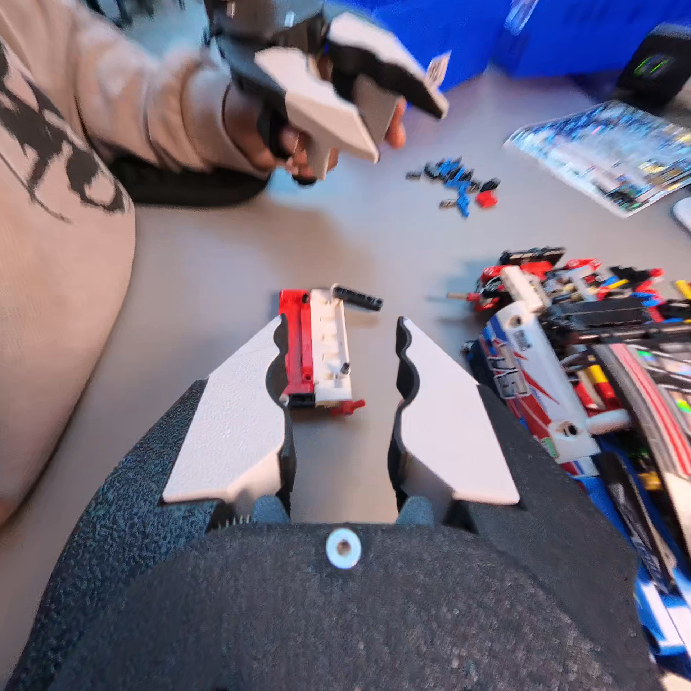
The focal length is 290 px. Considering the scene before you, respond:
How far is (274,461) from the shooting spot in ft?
0.225

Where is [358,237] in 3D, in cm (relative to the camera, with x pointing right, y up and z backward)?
(1.2, 10.3, -27.7)

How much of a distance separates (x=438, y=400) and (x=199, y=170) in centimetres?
35.2

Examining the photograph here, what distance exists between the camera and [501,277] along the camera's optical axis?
0.200 metres

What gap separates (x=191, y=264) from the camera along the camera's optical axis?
265 mm

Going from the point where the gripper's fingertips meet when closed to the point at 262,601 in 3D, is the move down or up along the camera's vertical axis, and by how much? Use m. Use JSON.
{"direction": "down", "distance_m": 0.053}

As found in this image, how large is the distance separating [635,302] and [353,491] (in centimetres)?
19.5

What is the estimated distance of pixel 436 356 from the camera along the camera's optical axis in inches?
4.10

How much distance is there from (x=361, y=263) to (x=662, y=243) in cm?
27.1

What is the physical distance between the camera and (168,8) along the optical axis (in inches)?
117.41

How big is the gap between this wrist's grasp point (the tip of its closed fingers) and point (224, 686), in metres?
0.130

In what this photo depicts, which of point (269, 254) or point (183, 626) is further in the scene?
point (269, 254)

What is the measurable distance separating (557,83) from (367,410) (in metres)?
0.579

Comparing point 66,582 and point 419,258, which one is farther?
point 419,258

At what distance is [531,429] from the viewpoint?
0.518 feet

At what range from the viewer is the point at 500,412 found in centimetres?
8.1

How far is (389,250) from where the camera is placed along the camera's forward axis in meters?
0.267

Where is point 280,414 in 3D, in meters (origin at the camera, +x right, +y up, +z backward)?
(-0.018, -0.019, -0.080)

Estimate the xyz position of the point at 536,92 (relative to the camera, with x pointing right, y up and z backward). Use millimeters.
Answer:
(275, 364, -417)

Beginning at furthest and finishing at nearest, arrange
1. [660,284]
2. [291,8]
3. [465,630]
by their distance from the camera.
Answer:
[660,284] → [291,8] → [465,630]

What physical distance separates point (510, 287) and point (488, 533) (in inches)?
6.93

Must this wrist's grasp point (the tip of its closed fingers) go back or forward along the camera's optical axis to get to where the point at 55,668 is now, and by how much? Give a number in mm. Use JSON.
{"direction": "back", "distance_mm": 112}

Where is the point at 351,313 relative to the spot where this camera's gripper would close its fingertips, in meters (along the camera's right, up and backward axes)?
(0.005, 0.012, -0.081)

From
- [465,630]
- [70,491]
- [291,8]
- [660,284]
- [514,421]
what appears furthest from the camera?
[660,284]

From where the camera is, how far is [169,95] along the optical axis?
26.0 cm

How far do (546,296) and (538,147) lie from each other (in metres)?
0.258
